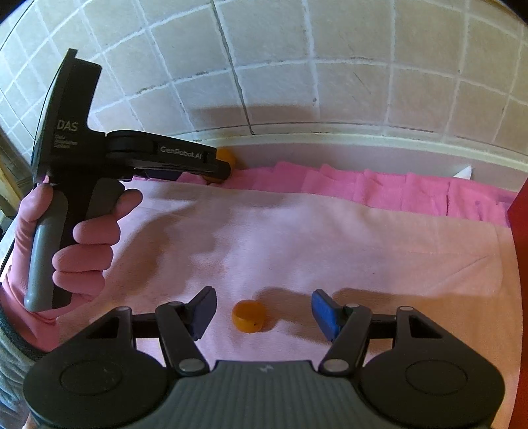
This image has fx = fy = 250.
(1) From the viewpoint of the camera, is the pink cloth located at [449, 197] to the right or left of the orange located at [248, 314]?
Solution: Right.
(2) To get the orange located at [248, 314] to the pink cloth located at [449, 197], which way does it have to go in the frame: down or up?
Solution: Up.
